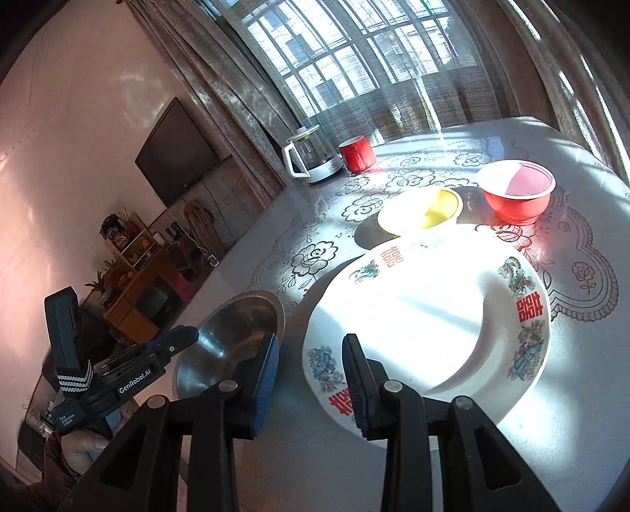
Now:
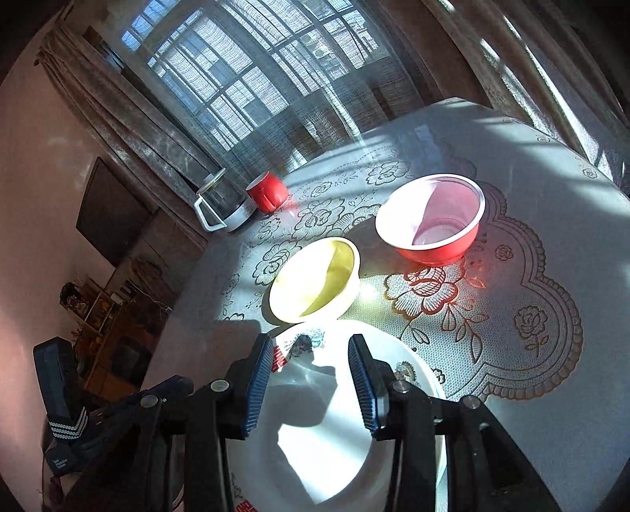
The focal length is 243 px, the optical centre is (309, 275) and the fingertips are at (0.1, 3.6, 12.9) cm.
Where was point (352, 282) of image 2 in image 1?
[449, 222]
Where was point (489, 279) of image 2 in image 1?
[554, 240]
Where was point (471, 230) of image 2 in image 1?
[547, 195]
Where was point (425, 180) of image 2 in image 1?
[512, 161]
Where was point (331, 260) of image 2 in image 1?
[430, 206]
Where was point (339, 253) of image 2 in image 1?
[440, 199]
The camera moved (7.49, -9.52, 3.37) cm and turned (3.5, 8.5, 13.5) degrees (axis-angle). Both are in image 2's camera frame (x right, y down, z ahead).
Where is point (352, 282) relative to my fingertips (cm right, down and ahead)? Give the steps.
In image 1: (449, 222)
Lens distortion: too large to triangulate
Depth ≈ 23.3 cm
Right of the camera = (x − centre x) × depth / focal length = (352 − 309) × 23.3 / 243 = 4.1 cm
Down from the camera = (y − centre y) × depth / focal length = (282 − 275) × 23.3 / 243 = 0.7 cm
From the fingertips = (right, down, depth) − fingertips = (4.1, 0.7, 23.3) − (0.1, 3.6, 12.9) = (4.0, -2.9, 10.4) cm
Between the fingers? no
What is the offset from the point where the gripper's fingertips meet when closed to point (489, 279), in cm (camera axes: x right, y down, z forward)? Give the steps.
In image 1: (554, 240)
Lens distortion: too large to triangulate
Depth ≈ 17.7 cm
Right of the camera ≈ 16.4 cm
Down from the camera ≈ 0.4 cm
From the fingertips = (right, down, depth) − fingertips = (16.4, 0.4, 17.7) − (0.1, 3.6, 12.9) = (16.3, -3.2, 4.8) cm
Between the fingers? no
